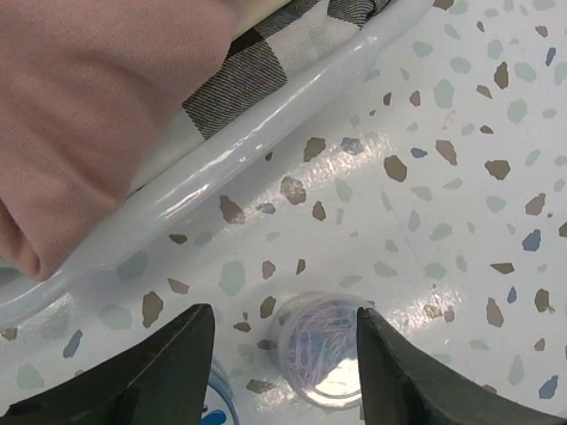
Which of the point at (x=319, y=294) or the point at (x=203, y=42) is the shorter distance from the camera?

point at (x=203, y=42)

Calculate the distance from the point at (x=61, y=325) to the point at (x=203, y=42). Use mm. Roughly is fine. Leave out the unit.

197

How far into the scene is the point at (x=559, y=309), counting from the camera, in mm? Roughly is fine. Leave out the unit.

314

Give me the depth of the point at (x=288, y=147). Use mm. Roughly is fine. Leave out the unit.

299

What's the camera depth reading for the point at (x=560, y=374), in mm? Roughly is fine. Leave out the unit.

307

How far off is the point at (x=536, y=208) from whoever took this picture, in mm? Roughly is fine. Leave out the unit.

322

